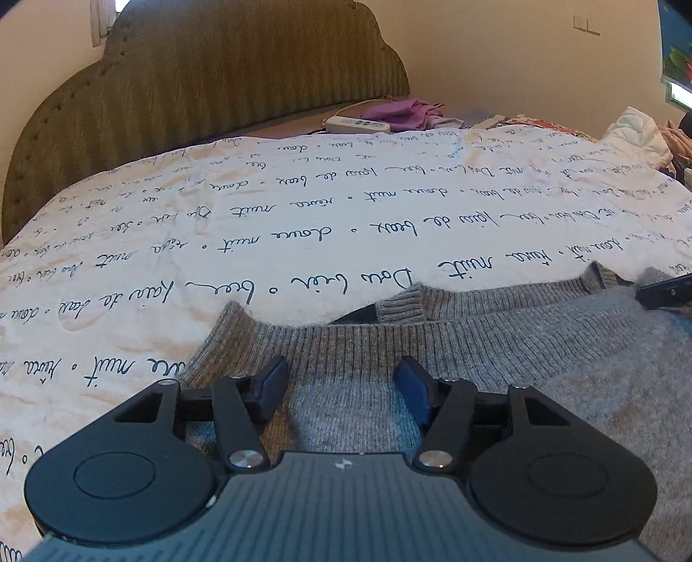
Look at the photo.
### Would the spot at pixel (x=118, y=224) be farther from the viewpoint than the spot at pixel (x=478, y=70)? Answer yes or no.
no

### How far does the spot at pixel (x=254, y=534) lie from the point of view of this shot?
1.5 inches

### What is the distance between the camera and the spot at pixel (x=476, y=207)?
11.6 inches

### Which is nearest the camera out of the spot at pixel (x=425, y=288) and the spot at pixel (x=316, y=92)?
the spot at pixel (x=425, y=288)

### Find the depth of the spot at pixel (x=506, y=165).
15.7 inches

